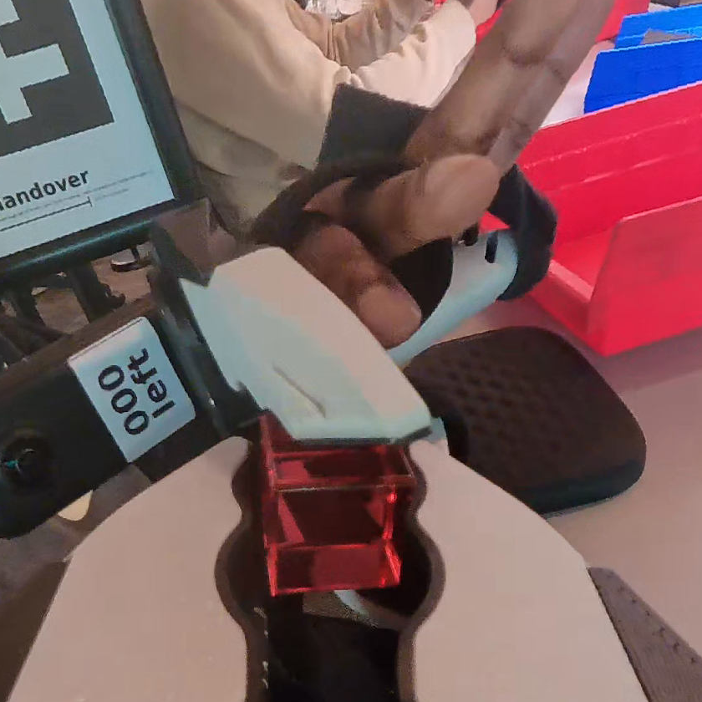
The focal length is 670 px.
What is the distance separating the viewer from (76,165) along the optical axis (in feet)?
1.86

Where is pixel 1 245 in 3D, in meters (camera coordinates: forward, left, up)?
(0.564, 0.283, 0.079)

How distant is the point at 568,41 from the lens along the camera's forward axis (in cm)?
19.4

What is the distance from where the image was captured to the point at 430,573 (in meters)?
0.09

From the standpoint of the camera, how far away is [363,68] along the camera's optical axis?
102.4 centimetres

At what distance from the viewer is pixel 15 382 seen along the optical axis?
198mm

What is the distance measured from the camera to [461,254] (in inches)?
8.14

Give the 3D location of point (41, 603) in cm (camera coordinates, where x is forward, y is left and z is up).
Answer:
(8.0, 4.0, -3.2)

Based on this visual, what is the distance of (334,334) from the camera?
4.24 inches

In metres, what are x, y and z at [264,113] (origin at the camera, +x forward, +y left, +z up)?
(0.986, 0.118, 0.303)

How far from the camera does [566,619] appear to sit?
0.08m

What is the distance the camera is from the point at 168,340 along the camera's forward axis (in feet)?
0.75
